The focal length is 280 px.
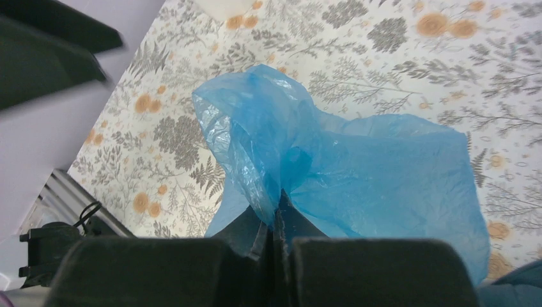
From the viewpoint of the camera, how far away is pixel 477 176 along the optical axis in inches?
13.00

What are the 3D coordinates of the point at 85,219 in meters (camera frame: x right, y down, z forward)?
(-0.380, 0.126, 0.552)

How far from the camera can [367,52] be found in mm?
428

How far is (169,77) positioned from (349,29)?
379 mm

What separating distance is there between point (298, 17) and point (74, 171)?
59.7 centimetres

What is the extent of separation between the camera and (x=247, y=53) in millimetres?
522

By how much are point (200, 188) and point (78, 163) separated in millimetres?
362

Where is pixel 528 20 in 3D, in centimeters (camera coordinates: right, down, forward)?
(32.8, -17.6, 35.3)

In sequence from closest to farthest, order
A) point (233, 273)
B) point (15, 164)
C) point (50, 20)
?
point (233, 273), point (50, 20), point (15, 164)

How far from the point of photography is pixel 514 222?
305 mm

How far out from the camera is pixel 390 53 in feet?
1.358

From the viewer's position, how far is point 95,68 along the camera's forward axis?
121mm

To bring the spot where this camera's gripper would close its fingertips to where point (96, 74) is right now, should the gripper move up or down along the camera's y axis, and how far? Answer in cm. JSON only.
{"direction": "up", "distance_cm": 5.5}

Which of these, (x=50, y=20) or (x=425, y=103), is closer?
(x=50, y=20)

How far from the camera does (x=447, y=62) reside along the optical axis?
378mm

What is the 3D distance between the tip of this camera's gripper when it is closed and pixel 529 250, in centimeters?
32.2

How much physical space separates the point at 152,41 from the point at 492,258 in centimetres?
74.0

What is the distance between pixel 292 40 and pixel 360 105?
18.1cm

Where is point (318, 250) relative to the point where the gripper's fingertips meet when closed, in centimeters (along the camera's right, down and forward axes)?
(0.6, -0.7, -11.7)

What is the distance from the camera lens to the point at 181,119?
1.782 ft

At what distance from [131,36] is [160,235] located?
1.618 ft

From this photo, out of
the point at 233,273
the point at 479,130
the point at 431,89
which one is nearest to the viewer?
the point at 233,273

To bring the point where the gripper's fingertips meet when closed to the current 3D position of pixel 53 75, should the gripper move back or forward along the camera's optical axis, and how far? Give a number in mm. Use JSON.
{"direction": "back", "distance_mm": 35}

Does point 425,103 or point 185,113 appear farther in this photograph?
point 185,113

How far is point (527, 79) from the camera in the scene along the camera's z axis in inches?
13.23

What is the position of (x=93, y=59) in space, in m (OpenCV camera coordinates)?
(-0.080, -0.043, 0.121)

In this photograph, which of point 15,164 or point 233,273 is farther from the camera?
point 15,164
